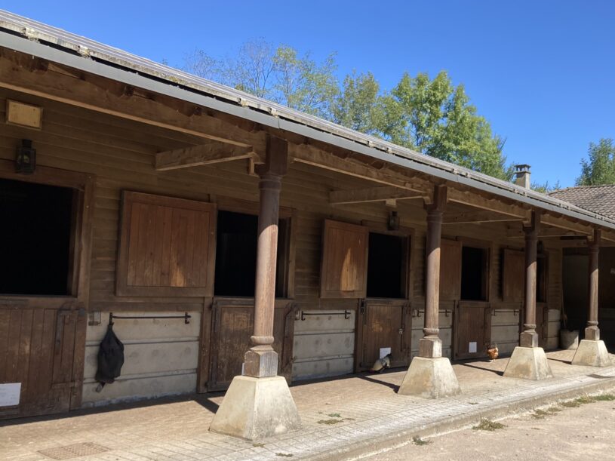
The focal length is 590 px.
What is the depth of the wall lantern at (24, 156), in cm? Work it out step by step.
Edge pixels: (26, 138), (25, 174)
True size ≈ 33.2 cm
Apparent size = √((26 − 25)² + (174 − 138)²) = 36 px
Distance from the camera = focal length × true size ÷ apparent size = 590 × 33.2 ÷ 36 = 544.1 cm
